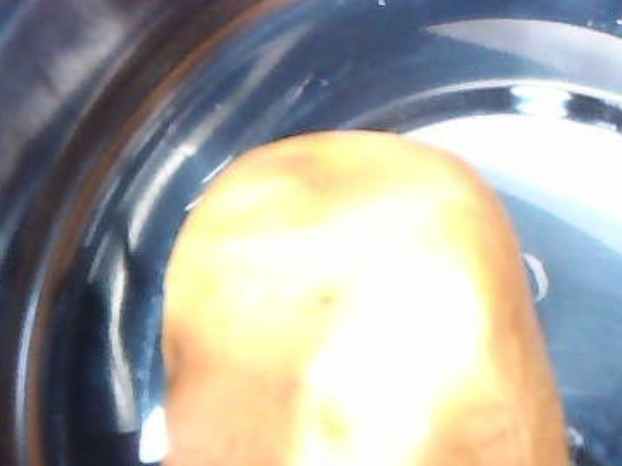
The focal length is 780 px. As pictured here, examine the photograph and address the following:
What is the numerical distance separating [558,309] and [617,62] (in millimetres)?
53

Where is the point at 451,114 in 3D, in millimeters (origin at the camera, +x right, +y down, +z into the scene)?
(32, -27, 175)

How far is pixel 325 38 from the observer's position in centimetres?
16.1

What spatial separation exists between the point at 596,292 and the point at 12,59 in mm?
123

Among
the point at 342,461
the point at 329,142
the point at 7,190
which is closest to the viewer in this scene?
the point at 342,461

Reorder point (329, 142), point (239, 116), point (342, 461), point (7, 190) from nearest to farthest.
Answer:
point (342, 461)
point (329, 142)
point (7, 190)
point (239, 116)

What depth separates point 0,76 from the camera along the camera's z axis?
136 millimetres

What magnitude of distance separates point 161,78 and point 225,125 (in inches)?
0.63

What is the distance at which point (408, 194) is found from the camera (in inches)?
3.68

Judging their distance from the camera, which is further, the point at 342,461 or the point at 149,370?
the point at 149,370

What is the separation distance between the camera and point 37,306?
0.157 m

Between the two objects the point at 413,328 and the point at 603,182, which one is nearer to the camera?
the point at 413,328

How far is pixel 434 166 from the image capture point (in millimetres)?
100

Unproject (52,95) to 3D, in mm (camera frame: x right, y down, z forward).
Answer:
(-45, -24, 144)

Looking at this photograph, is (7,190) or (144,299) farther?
(144,299)

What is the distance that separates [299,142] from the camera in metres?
0.108

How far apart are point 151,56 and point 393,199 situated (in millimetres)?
76

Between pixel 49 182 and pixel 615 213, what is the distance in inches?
4.58

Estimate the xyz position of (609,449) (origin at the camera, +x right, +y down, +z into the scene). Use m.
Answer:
(0.064, 0.047, 0.161)

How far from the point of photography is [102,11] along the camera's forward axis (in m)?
0.140

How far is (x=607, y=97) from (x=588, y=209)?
2.4 centimetres

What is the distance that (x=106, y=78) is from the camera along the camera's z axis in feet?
0.490

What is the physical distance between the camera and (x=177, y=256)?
9.7 centimetres
